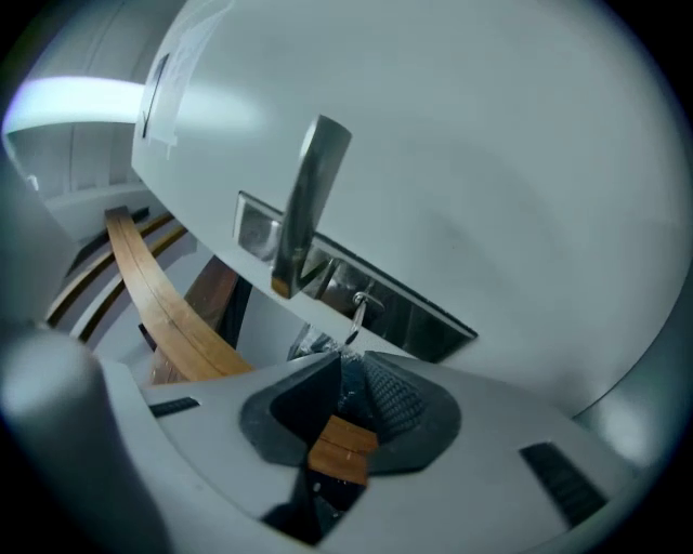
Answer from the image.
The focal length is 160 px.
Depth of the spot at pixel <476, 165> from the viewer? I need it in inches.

Approximately 3.7 inches.

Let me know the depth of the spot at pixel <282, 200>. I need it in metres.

Approximately 0.150 metres.

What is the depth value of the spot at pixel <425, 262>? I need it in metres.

Approximately 0.137 metres.

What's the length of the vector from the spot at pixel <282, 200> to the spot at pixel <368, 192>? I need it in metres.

Approximately 0.087 metres.

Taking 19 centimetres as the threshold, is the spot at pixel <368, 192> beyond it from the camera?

No.

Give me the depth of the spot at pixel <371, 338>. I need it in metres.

Approximately 0.186 metres.

